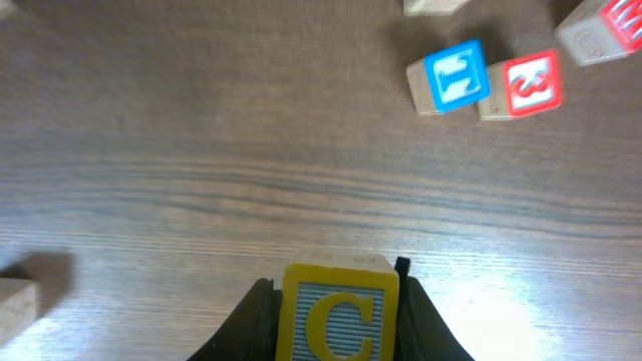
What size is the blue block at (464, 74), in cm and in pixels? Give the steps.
Physical size ~ 3.1 cm
Edge pixels: (429, 85), (486, 68)
Size in pixels = sqrt((486 - 429)**2 + (85 - 68)**2) = 59 px
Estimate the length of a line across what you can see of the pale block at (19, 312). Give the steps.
Physical size ~ 3.2 cm
Edge pixels: (19, 280), (19, 333)
Size in pixels = 333 - 280 = 53 px
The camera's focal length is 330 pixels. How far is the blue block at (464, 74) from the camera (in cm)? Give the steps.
Depth = focal length * physical size / size in pixels = 330 * 3.1 / 59 = 17.3 cm
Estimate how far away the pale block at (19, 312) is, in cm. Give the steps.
Depth = focal length * physical size / size in pixels = 330 * 3.2 / 53 = 19.9 cm
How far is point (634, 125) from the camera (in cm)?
21.3
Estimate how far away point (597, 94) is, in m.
0.208
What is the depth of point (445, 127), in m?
0.206
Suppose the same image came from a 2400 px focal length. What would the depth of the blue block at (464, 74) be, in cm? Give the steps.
Depth = focal length * physical size / size in pixels = 2400 * 3.1 / 59 = 126.1 cm
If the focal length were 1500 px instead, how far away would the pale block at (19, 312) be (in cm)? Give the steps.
Depth = focal length * physical size / size in pixels = 1500 * 3.2 / 53 = 90.6 cm
